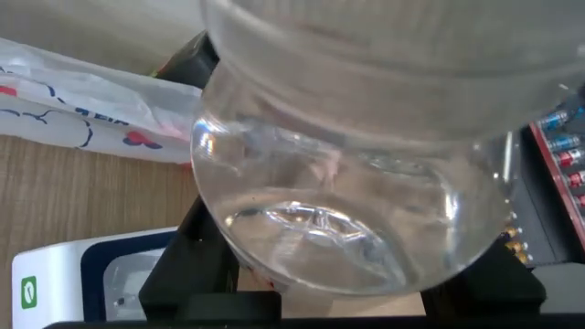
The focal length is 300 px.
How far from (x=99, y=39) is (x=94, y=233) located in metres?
0.181

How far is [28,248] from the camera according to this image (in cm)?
20.3

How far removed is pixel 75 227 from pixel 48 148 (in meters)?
0.064

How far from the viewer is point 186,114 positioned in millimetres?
256

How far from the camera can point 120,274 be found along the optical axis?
19.2 cm

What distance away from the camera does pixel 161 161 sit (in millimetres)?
285

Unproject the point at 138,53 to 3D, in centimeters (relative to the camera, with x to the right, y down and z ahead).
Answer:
(-16.0, -11.5, 30.8)

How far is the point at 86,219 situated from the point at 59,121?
0.080 m

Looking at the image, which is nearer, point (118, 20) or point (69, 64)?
point (69, 64)

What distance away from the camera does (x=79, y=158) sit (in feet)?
0.801

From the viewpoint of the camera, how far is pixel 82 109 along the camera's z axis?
0.204m

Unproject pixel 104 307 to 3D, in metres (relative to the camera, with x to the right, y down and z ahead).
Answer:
(-0.114, 0.088, 0.179)

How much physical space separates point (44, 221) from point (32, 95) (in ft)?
0.301

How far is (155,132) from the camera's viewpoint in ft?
0.770

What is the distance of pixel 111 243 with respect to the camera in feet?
0.632

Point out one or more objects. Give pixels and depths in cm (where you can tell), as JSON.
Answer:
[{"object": "clear bottle", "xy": [356, 174]}, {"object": "bag", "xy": [82, 91], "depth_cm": 19.4}, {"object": "scanner", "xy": [82, 273], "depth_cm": 17.6}]

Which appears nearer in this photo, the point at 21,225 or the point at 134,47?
the point at 21,225
